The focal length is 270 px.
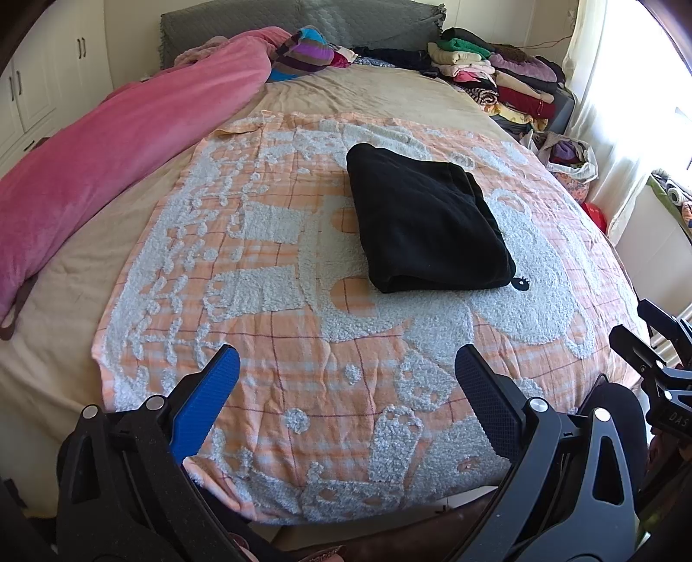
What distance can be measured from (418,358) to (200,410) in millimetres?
215

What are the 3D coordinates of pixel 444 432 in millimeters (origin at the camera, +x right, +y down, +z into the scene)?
(96, 151, 211)

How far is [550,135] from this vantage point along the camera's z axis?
114.3cm

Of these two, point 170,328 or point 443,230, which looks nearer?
point 170,328

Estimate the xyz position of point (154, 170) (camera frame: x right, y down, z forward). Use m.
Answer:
(-0.420, -0.231, 0.443)

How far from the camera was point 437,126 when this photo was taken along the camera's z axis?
0.682 meters

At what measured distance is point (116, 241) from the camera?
1.020ft

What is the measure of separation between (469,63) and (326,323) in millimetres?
1863

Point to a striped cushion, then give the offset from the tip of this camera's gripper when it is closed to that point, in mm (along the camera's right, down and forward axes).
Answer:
(303, 53), offset (-178, -989, 707)

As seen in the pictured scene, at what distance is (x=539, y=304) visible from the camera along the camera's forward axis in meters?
0.297

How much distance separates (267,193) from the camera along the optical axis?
1.267 feet

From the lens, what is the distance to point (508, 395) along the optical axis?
70 mm

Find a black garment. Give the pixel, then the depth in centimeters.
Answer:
[426,223], 28.3 centimeters

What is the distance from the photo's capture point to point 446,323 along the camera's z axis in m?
0.272

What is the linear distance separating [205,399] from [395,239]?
0.767 ft

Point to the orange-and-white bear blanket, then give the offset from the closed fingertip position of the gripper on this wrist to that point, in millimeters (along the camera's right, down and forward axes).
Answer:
(267, 303), offset (-81, -5, 141)

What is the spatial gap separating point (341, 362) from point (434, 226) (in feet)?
0.577

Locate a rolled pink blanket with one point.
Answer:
(113, 156)

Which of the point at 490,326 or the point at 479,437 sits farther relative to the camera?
the point at 490,326

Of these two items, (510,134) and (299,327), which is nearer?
(299,327)

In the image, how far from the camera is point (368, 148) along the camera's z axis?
387mm
